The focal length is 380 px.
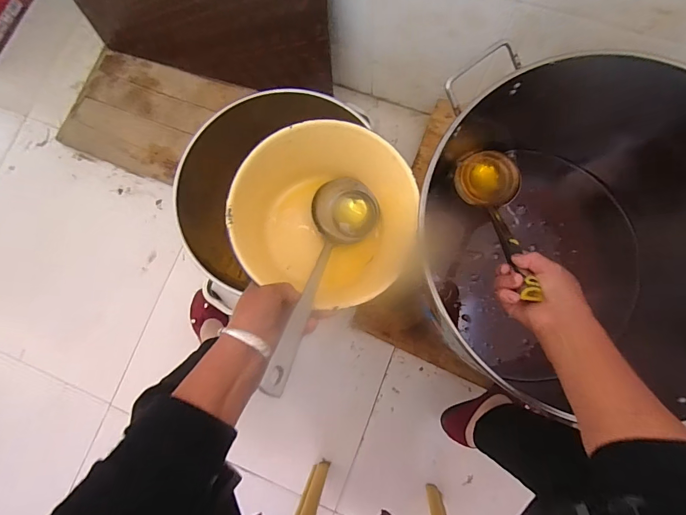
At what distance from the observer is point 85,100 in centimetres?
104.0

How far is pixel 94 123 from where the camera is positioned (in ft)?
3.373

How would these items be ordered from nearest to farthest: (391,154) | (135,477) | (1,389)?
(135,477)
(391,154)
(1,389)

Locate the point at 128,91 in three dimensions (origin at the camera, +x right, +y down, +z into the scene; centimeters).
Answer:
(-59.0, -45.6, 104.1)

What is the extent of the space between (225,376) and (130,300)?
2.655 feet

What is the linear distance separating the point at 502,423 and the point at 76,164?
1.212 m

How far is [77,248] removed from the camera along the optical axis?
104.8 cm

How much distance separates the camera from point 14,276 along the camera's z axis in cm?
105.1

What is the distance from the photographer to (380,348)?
0.908 meters

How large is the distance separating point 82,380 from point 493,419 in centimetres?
98.1

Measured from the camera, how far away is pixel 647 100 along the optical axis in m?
0.522

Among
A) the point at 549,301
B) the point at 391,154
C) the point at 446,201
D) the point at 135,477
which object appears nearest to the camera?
the point at 135,477

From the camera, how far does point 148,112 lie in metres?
1.027

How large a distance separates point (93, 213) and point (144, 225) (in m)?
0.171

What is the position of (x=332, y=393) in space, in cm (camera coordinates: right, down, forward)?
(-2.4, 32.0, 89.1)

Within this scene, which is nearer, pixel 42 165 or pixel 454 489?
pixel 454 489

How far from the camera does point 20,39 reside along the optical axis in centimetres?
113.8

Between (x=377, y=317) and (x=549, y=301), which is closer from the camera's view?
(x=549, y=301)

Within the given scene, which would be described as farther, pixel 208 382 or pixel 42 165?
pixel 42 165

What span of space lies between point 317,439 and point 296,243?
0.571 m

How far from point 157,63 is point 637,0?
1083 millimetres

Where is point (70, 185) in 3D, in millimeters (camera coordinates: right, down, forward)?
(-755, -200, 1052)

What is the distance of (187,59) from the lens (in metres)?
1.013
